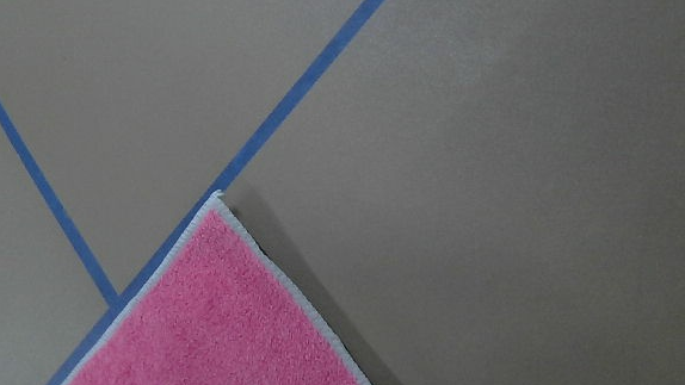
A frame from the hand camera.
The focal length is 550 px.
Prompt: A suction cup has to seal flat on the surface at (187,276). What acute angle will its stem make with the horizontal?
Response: Approximately 88°

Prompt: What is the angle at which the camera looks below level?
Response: Approximately 63°

